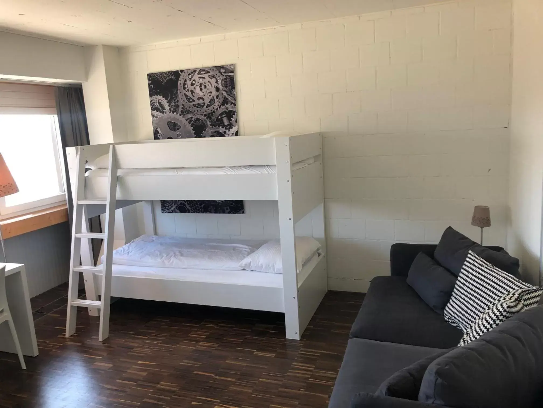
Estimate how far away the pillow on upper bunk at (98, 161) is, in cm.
349.0
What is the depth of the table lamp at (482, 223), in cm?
303.5
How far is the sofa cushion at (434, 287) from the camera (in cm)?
253.1
